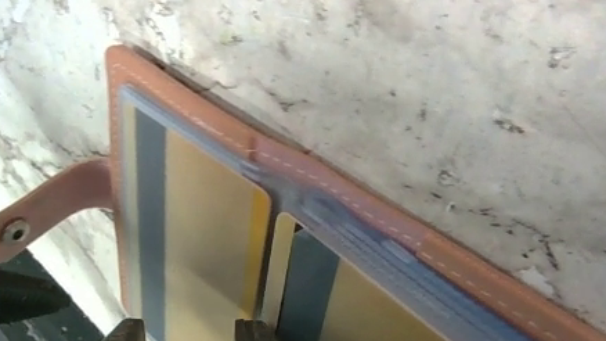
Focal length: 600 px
**Question:** Could you estimate how far the card holder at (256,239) is from the fingertips of the gripper (cm)? Round it. Just the number.
**Answer:** 3

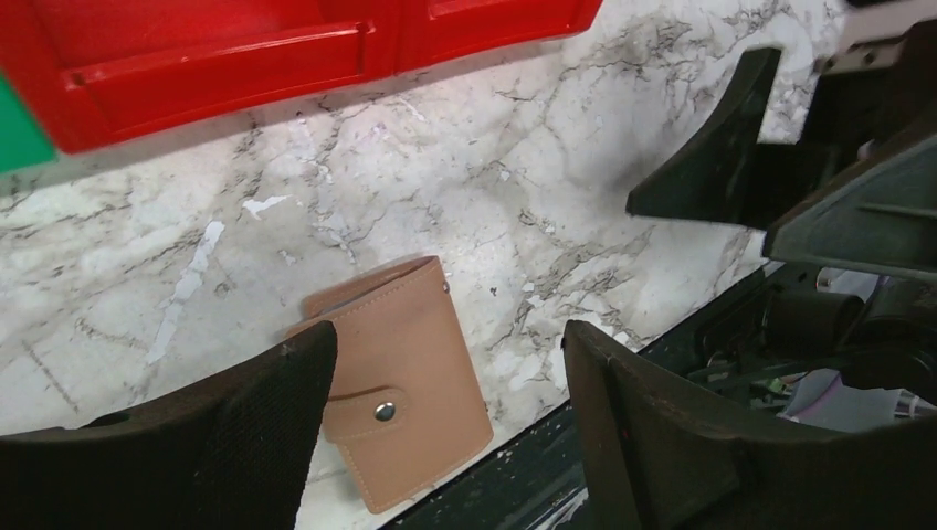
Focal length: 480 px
**Question:** Could you estimate how far the card holder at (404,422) is from the fingertips of the gripper (cm)? Round it. Just the number.
**Answer:** 10

